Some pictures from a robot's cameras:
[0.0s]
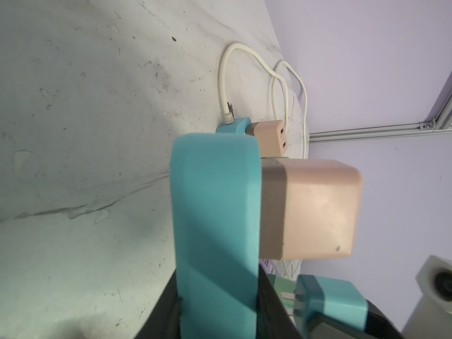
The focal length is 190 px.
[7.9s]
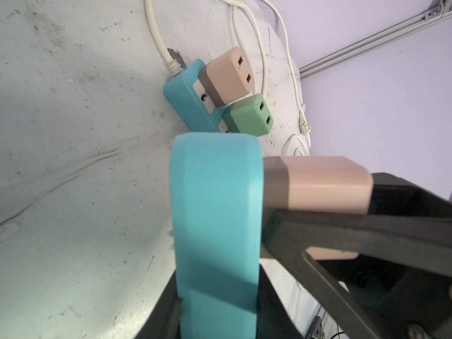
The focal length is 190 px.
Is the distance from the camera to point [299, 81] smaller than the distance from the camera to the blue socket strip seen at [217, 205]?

no

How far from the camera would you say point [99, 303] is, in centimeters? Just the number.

13.2

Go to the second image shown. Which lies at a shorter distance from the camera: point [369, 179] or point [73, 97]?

point [369, 179]

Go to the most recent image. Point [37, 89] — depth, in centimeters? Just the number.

11.9

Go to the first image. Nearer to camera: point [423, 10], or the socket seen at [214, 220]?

socket seen at [214, 220]

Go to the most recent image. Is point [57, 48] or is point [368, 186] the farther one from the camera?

point [57, 48]

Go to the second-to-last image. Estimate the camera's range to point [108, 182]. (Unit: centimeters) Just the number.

13.8

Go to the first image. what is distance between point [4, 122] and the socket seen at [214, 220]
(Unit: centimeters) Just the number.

12.2

